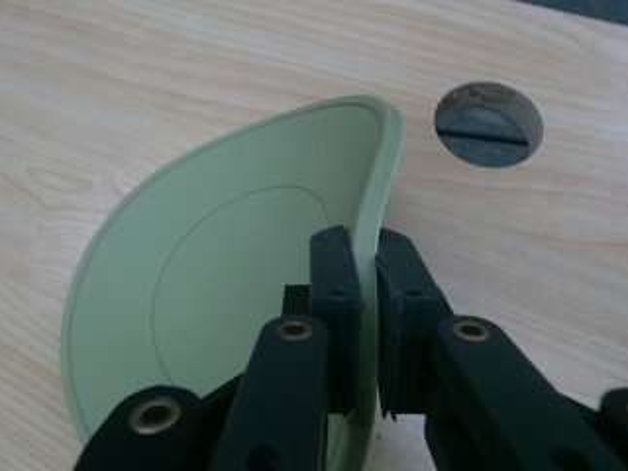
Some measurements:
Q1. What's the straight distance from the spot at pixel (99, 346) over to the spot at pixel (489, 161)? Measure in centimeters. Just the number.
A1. 17.9

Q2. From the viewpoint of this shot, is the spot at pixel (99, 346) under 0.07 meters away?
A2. no

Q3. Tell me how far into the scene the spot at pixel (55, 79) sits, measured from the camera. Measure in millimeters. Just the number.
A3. 228

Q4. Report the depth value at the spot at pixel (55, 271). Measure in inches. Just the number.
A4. 7.2

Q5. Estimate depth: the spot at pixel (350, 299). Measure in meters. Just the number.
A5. 0.075

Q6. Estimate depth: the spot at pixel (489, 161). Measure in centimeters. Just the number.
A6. 19.5

